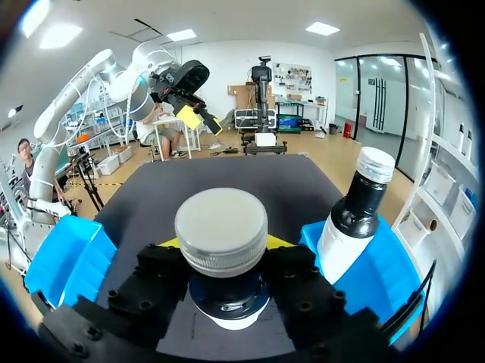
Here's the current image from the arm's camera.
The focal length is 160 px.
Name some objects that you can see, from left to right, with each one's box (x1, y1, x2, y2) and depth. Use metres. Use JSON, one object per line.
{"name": "workbench", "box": [95, 155, 342, 361], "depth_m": 0.393}
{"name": "white storage bin", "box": [98, 155, 119, 175], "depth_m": 2.146}
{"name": "white storage bin", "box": [117, 146, 133, 163], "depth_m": 2.680}
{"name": "white table", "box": [152, 116, 201, 161], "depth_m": 2.855}
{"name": "cardboard box", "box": [228, 85, 276, 110], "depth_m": 3.443}
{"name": "pegboard", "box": [273, 62, 312, 94], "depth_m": 3.432}
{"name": "cardboard box", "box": [286, 94, 302, 101], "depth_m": 3.632}
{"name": "white table", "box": [301, 102, 327, 131], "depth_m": 3.712}
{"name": "red fire extinguisher", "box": [343, 122, 352, 138], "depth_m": 3.161}

